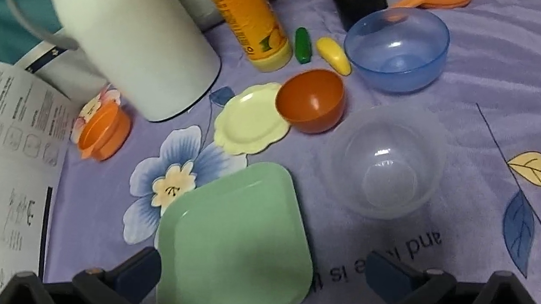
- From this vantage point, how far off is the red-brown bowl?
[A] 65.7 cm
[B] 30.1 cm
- [B]
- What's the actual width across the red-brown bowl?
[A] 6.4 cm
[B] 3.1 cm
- [A]
